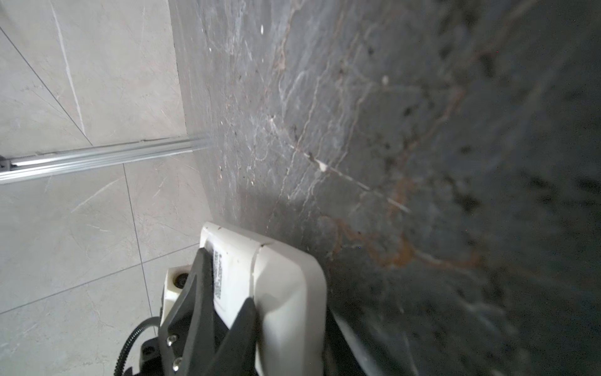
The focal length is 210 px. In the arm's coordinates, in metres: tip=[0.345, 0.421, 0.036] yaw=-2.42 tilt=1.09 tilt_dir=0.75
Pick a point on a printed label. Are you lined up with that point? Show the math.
Printed label: pixel (218, 276)
Where the gripper would land if it went straight down: (325, 287)
Error right in the picture ≈ -0.049 m
Error up in the picture ≈ -0.018 m, after correcting for the viewing angle (in raw pixels, the point is above the landing spot)
Picture right, in the arm's axes = (cos(yaw), sin(yaw)) = (cos(-2.42), sin(-2.42)) = (-0.751, -0.661)
Picture up, in the arm's axes = (-sin(yaw), cos(yaw)) = (0.661, -0.751)
Move = error right · picture right + error up · picture up = -0.049 · (-0.751, -0.661) + (-0.018) · (0.661, -0.751) = (0.025, 0.046) m
Goal = tip + move = (0.345, 0.421) + (0.025, 0.046) = (0.370, 0.467) m
Distance to move = √(0.025² + 0.046²) = 0.052 m
Lined up (within 0.02 m)? 0.052 ≥ 0.02, so no
